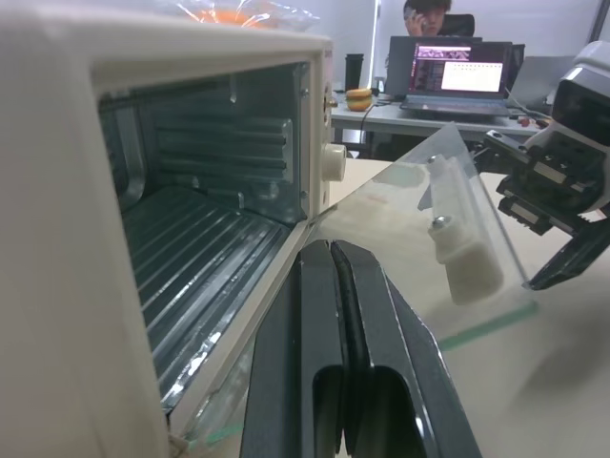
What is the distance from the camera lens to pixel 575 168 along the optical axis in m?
0.23

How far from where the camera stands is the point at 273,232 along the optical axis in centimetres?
34.8

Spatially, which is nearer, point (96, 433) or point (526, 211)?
point (96, 433)

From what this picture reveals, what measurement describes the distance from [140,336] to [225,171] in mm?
286

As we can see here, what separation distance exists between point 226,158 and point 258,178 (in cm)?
4.1

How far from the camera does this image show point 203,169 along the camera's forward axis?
0.40m

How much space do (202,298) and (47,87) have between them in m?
0.19

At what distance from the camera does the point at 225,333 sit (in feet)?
0.75

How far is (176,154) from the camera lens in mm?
408

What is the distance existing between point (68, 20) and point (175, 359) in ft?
0.57

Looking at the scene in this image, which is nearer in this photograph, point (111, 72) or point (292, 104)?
point (111, 72)

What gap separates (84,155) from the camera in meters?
0.10

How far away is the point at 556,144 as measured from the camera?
0.784ft

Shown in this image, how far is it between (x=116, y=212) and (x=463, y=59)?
140.7 cm

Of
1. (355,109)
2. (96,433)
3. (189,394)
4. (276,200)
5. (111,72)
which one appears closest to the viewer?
(111,72)

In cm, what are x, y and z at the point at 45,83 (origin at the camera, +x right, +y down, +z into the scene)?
(-6.1, -3.5, 8.7)

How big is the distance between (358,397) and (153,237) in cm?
30.1

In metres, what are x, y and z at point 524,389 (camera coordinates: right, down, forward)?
(0.134, 0.097, 0.227)

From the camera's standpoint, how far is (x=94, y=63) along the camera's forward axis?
0.293 ft

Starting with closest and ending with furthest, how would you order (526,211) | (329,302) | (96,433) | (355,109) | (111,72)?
(329,302) → (111,72) → (96,433) → (526,211) → (355,109)

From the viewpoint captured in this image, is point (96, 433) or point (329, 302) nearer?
point (329, 302)

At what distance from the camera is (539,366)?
0.785 ft

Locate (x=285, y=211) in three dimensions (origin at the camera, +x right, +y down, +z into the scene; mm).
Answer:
(-19, -19, 374)
